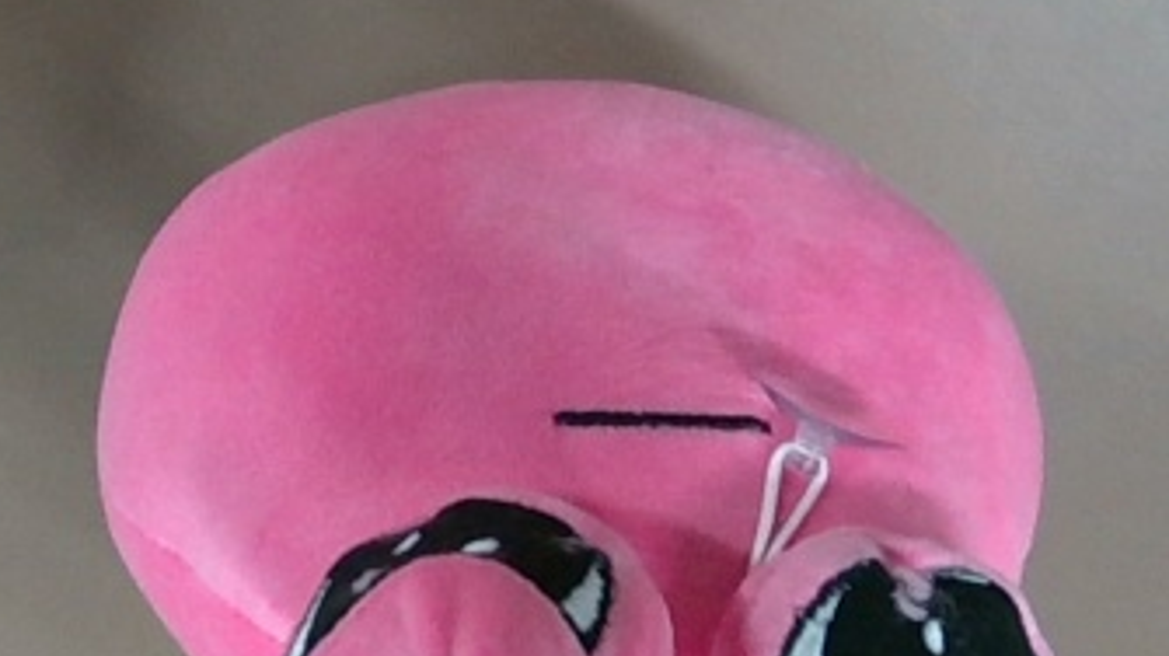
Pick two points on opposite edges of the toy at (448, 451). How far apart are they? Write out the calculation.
True size ≈ 15.5 cm
Endpoints: (105, 379), (1021, 572)
Size in the image = √((1021 − 105)² + (572 − 379)²) = 936 px
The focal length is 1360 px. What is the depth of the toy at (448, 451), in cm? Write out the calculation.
Depth = focal length × true size / size in the image = 1360 × 15.5 / 936 = 22.5 cm
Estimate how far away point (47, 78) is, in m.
0.50
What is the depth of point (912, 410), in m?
0.21
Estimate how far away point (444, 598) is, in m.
0.16
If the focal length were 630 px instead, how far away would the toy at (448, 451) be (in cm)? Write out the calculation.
Depth = focal length × true size / size in the image = 630 × 15.5 / 936 = 10.4 cm
